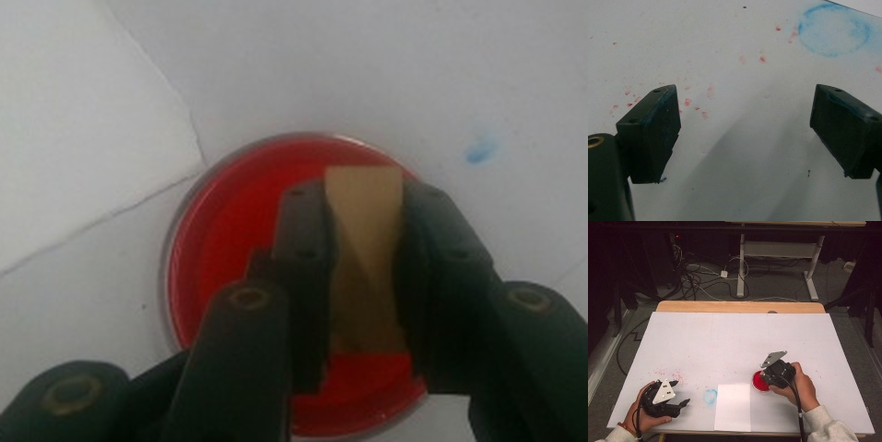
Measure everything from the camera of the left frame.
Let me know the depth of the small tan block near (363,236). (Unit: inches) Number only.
4
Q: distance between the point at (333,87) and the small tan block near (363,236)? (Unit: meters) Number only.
0.08
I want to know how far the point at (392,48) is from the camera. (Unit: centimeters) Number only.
16
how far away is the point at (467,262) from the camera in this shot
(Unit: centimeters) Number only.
8
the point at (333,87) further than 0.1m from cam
Yes
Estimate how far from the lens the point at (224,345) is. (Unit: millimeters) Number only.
64
